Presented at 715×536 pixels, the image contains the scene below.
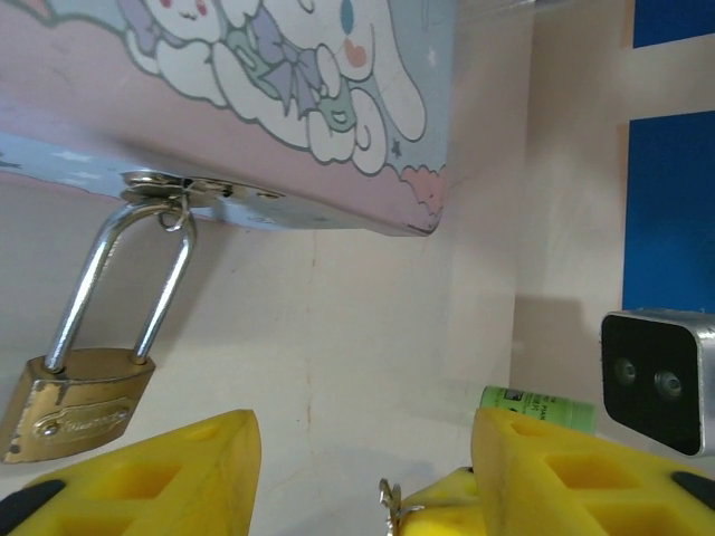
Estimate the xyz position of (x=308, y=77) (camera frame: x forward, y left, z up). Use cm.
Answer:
(9.3, 1.1, 4.0)

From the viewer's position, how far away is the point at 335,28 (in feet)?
0.328

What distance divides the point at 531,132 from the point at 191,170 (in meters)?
0.713

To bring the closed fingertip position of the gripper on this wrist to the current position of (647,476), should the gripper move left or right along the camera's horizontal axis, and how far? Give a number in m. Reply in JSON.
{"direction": "right", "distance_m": 0.040}

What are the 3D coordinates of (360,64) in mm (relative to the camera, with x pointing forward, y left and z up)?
(109, 0, 50)

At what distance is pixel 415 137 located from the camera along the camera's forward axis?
0.449 ft

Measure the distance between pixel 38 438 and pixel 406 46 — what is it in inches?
5.62

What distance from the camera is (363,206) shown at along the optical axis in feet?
0.372

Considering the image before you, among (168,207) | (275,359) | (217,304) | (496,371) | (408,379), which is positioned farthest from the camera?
(496,371)

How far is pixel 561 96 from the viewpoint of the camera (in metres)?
0.675

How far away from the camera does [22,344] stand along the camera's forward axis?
113mm

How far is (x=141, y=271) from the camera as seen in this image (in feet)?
0.459

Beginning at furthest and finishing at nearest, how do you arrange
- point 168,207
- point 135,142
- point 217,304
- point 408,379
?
point 408,379 > point 217,304 > point 168,207 > point 135,142

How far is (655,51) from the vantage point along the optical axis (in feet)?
2.046

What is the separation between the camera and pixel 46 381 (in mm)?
100

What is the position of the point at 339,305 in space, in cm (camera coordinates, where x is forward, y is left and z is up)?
(23.5, 1.0, -2.1)

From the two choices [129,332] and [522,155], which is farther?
[522,155]

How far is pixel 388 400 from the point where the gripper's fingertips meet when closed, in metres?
0.202

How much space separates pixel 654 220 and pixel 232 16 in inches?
26.41

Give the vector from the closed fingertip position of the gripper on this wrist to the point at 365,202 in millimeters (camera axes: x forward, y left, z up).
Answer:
(21, 0, 51)

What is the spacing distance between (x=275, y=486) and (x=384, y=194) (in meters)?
0.148

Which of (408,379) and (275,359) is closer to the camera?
(275,359)

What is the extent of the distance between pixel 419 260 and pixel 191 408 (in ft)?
0.669

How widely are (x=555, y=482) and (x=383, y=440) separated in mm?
238

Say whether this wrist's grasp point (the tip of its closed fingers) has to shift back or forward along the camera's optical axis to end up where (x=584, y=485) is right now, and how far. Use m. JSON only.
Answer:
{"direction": "back", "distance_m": 0.021}

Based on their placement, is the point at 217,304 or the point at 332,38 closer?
the point at 332,38

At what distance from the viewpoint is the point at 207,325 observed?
0.163m
